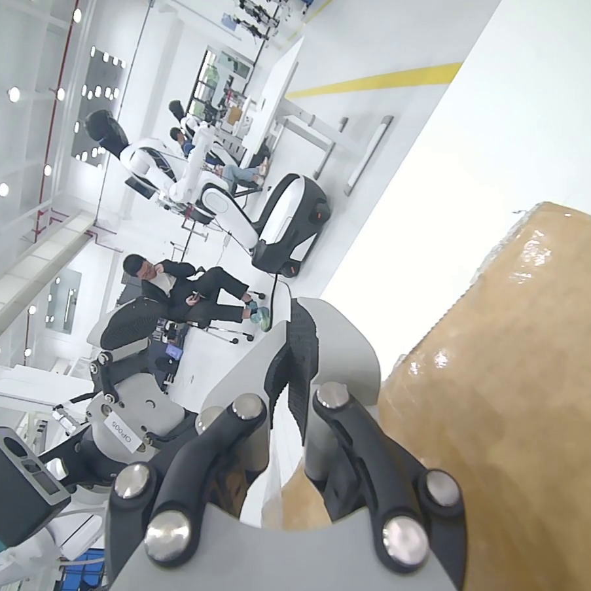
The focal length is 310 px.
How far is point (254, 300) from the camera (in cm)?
246.8
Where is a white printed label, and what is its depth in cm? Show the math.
Pixel: (118, 427)
Edges: (107, 416), (137, 448)
Span in pixels = sqrt((137 - 107)**2 + (448 - 416)**2) = 44 px
Actual span ~ 3.4 cm
Depth = focal length * actual span / span in pixels = 310 * 3.4 / 44 = 24.0 cm
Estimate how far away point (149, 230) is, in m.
6.54
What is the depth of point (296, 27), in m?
4.59
